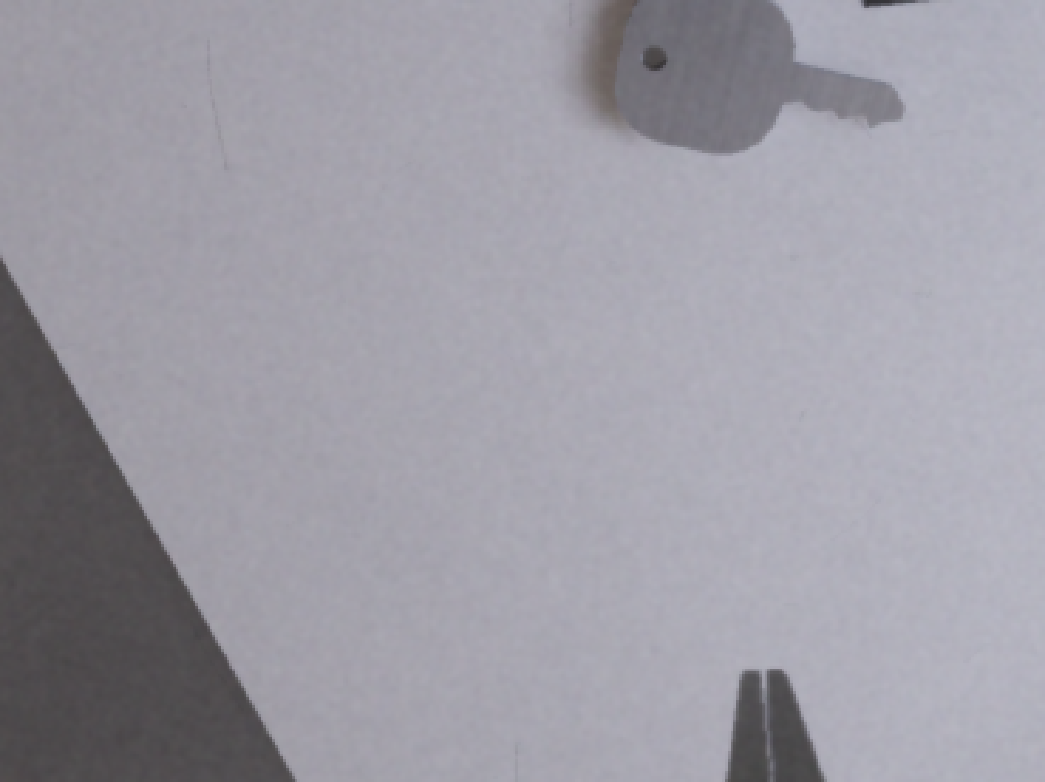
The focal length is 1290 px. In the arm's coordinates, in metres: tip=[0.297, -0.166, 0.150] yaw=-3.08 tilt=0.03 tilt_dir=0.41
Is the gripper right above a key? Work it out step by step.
Key: pixel (726, 69)
Going straight down, the gripper lands at: (735, 257)
Error right in the picture ≈ -0.003 m
Error up in the picture ≈ 0.034 m
Picture right, in the arm's axes = (cos(yaw), sin(yaw)) = (cos(-3.08), sin(-3.08)) = (-0.998, -0.062)
Picture up, in the arm's axes = (-sin(yaw), cos(yaw)) = (0.062, -0.998)
Move = error right × picture right + error up × picture up = -0.003 × (-0.998, -0.062) + 0.034 × (0.062, -0.998) = (0.005, -0.034) m
New position = tip + move = (0.297, -0.166) + (0.005, -0.034) = (0.302, -0.200) m
Distance to move = √(0.005² + (-0.034)²) = 0.034 m
Lined up (within 0.02 m)? 0.034 ≥ 0.02, so no
